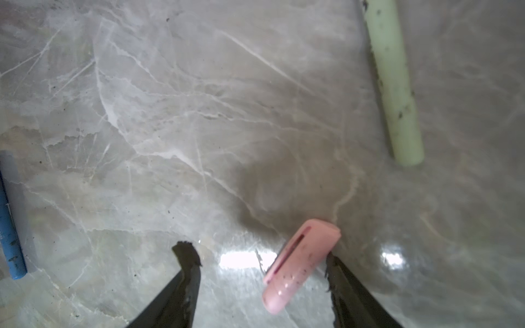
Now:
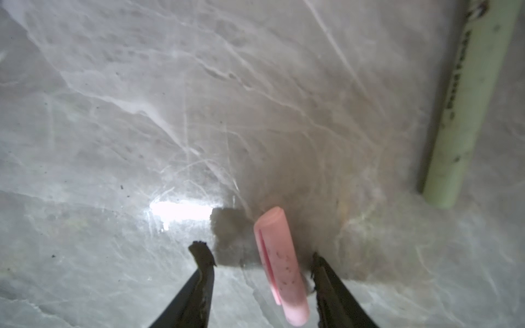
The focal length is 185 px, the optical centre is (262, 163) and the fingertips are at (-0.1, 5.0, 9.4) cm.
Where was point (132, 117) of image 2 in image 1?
[169, 161]
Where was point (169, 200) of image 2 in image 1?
[198, 214]
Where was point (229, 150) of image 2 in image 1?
[229, 166]
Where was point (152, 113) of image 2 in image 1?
[180, 155]
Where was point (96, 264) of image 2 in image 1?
[159, 278]
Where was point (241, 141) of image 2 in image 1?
[234, 157]
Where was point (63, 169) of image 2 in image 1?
[137, 207]
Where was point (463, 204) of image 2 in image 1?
[452, 157]
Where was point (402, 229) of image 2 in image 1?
[394, 199]
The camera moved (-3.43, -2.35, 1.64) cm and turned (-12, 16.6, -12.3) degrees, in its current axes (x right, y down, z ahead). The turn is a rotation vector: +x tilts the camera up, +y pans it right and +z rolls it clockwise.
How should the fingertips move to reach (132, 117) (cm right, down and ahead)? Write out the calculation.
Match in image 1: (169, 161)
Lens distortion: small
Corrected for the turn = (169, 161) rotated by (12, -16.6, 12.3) degrees = (90, 84)
Shift in x = 90 - 132 = -42 px
Pixels from centre = 90 - 262 = -172 px
Depth = (focal length × move right - pixels from centre × move ahead) / shift = (185 × (-3.43) - (-172) × 1.64) / (-42) = (-634.55 - (-282.08)) / (-42) = -352.47 / (-42) = 8.4 cm
Right of the camera = (x - centre x) × depth / focal length = (132 - 262) × 8.4 / 185 = -5.9 cm
Down from the camera = (y - centre y) × depth / focal length = (117 - 163) × 8.4 / 185 = -2.1 cm
From the fingertips = (right, down, depth) - fingertips = (-5.9, -2.1, 8.4) - (-0.1, 5.0, 9.4) = (-5.8, -7.1, -1.0) cm
Would closing now pinch that exact spot? no
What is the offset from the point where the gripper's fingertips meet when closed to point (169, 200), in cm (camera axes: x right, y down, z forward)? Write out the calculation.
Match in image 1: (198, 214)
Lens distortion: small
Corrected for the turn = (198, 214) rotated by (12, -16.6, 12.3) degrees = (126, 156)
Shift in y = 156 - 200 = -44 px
Pixels from centre = 156 - 163 = -7 px
Depth = (focal length × move down - pixels from centre × move ahead) / shift = (185 × (-2.35) - (-7) × 1.64) / (-44) = (-434.75 - (-11.48)) / (-44) = -423.27 / (-44) = 9.6 cm
Right of the camera = (x - centre x) × depth / focal length = (169 - 262) × 9.6 / 185 = -4.8 cm
Down from the camera = (y - centre y) × depth / focal length = (200 - 163) × 9.6 / 185 = 1.9 cm
From the fingertips = (right, down, depth) - fingertips = (-4.8, 1.9, 9.6) - (-0.1, 5.0, 9.4) = (-4.7, -3.1, 0.2) cm
Would closing now pinch that exact spot? no
